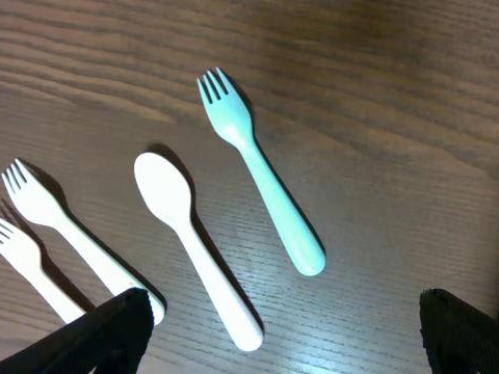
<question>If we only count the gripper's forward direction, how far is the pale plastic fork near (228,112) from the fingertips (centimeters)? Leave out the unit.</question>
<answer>15.6</answer>
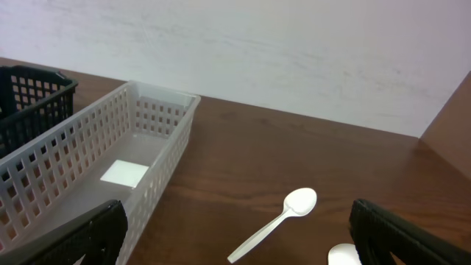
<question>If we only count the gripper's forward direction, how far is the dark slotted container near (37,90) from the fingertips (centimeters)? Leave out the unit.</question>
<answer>28.3</answer>
